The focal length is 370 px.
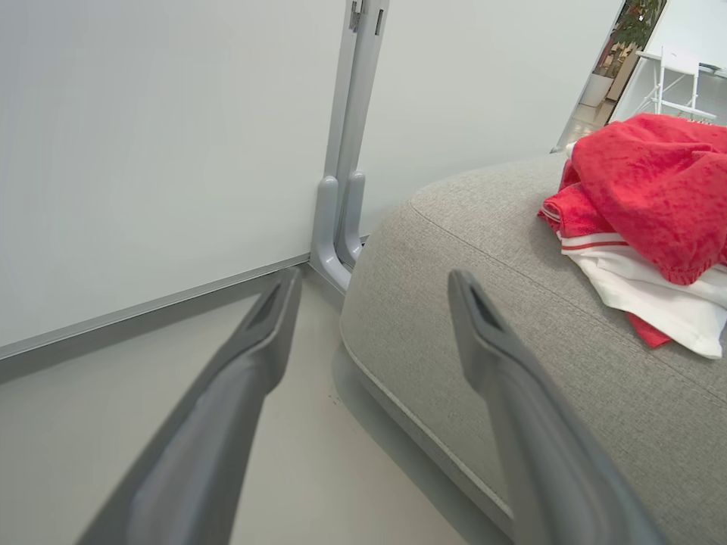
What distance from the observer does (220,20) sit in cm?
40.2

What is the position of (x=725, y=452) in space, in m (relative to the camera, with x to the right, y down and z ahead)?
(0.246, 0.123, 0.241)

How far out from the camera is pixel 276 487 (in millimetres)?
450

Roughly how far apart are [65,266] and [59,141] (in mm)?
153

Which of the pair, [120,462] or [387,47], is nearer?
[120,462]

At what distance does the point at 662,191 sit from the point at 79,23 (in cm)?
52.0

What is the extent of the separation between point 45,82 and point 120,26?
8.9 cm

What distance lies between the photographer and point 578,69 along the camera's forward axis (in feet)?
3.57

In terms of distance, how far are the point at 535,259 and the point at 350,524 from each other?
364mm

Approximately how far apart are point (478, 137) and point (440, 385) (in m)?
0.74

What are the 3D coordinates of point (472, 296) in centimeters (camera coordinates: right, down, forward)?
(2.7, 0.6, 9.2)

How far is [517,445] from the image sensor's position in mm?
64

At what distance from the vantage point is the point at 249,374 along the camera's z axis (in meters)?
0.07

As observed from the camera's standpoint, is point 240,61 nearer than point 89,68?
No

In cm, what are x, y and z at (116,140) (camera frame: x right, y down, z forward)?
(-27.4, -14.7, 40.1)

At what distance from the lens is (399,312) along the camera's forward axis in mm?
402

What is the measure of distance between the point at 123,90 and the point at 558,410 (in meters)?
0.48

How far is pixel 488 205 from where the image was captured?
391mm

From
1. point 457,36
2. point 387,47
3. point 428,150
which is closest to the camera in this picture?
point 387,47

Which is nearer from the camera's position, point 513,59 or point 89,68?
point 89,68

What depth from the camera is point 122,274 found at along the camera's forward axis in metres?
0.49

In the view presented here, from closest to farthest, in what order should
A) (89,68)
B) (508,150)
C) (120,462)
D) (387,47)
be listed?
(89,68) < (120,462) < (387,47) < (508,150)

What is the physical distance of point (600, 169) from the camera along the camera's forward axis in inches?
11.83
